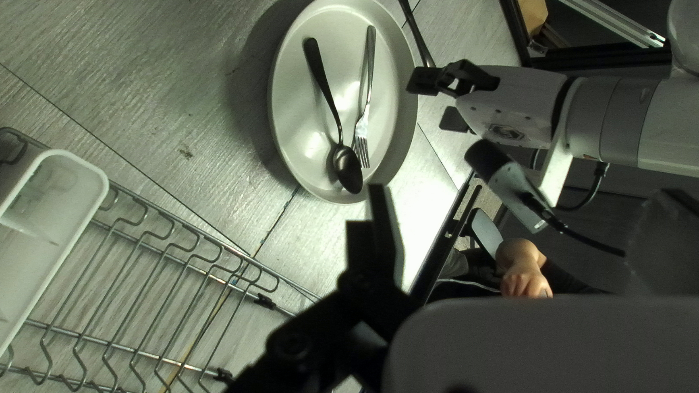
farther from camera: the fork seen at (368, 75) or the surface at (405, 280)? Reply in plain English.
Answer:
The surface at (405, 280) is the farther one.
quick q: the surface at (671, 275) under 0.2 meters from the cam?
Answer:
yes
What is the distance between the fork seen at (368, 75) and the surface at (72, 367), measured point to point? Reply in plain English.
Answer:
They're about 0.459 meters apart.
Checking: how far is the surface at (17, 143) from my camera right now? Reply in plain English.
Answer:
0.318 meters or so.
How far back from the lens is the surface at (310, 247)? Reply in plain English.
Answer:
It's roughly 0.554 meters from the lens.
